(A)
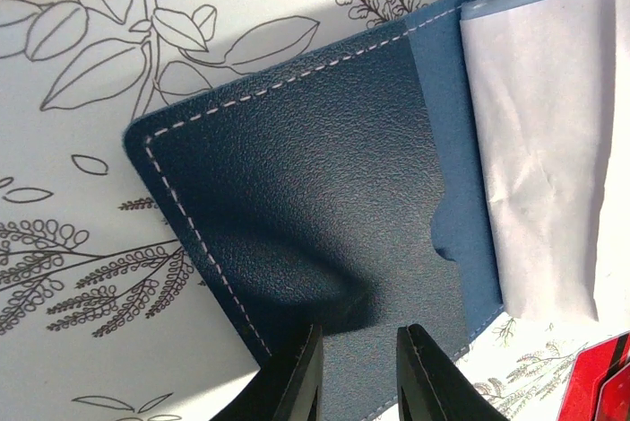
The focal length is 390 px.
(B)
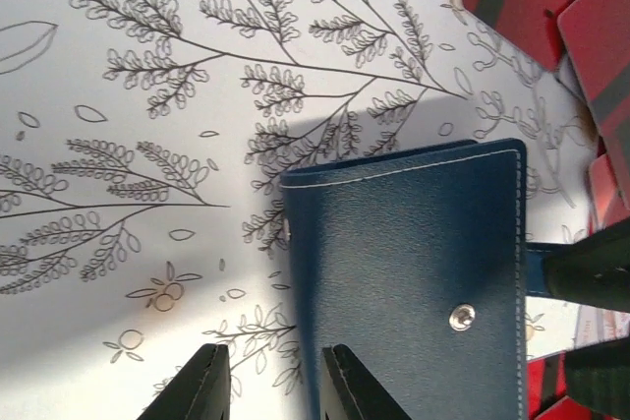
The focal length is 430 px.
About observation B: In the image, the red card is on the right.
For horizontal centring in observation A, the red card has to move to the left.
